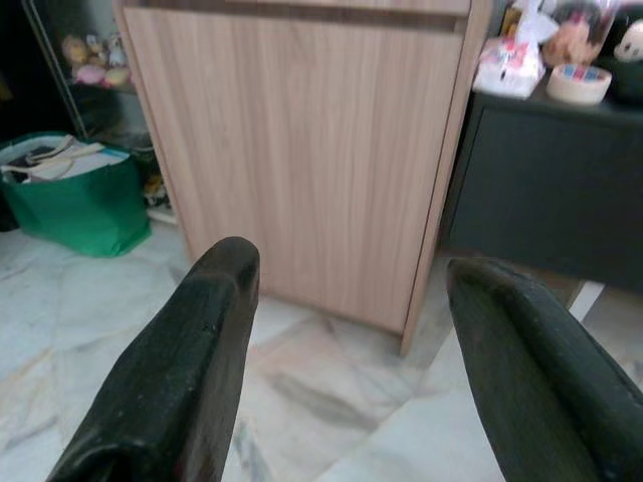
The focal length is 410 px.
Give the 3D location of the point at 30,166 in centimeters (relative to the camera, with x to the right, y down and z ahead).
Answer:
(-84.0, -21.5, 116.0)

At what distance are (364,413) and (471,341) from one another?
83.5 cm

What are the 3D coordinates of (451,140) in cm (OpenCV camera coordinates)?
(18.7, -14.9, 60.1)

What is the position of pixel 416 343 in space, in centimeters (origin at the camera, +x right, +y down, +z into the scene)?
(22.1, 24.8, 98.7)

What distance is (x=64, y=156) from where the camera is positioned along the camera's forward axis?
1177 mm

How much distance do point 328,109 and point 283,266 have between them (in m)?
0.390

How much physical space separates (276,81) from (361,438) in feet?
2.236

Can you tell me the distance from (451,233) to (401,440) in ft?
1.439

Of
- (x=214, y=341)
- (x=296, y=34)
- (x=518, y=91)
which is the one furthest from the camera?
(x=518, y=91)

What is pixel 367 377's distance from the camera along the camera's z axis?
916 millimetres

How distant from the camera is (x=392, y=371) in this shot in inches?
36.55

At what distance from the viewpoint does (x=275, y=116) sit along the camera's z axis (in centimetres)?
68.3

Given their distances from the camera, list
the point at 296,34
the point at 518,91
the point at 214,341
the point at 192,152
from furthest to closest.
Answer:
the point at 192,152
the point at 518,91
the point at 296,34
the point at 214,341

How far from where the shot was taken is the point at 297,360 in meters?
0.944

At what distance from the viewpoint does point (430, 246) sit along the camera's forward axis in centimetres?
73.3

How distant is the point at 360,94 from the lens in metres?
0.605

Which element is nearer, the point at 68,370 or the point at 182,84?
the point at 182,84

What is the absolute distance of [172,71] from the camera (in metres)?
0.703

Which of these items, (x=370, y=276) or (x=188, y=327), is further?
(x=370, y=276)

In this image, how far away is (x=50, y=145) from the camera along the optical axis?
1.247 m

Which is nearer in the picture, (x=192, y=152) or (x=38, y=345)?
(x=192, y=152)

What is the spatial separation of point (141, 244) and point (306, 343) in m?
0.635

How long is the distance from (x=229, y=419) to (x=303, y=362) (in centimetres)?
89.4
